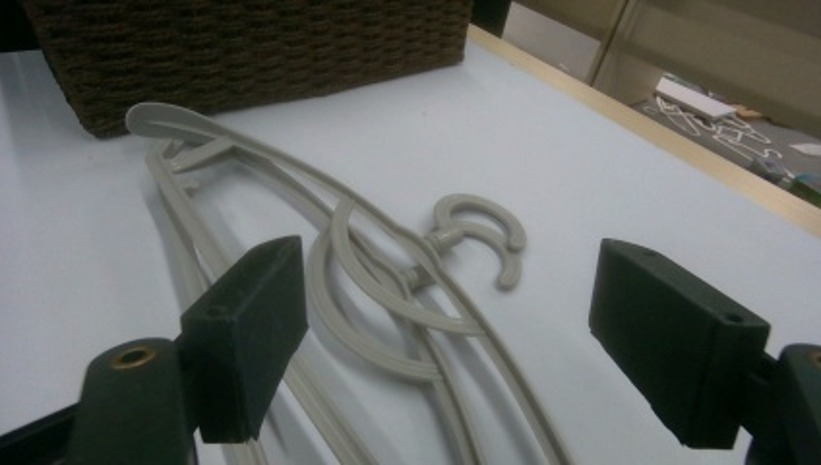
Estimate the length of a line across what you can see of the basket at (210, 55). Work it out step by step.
Real span: about 32.8 cm
Edges: (53, 68), (430, 68)
Span in the image = 430 - 53 = 377 px
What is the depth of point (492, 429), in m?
0.20
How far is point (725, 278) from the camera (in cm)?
28.7
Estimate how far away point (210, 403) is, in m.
0.07
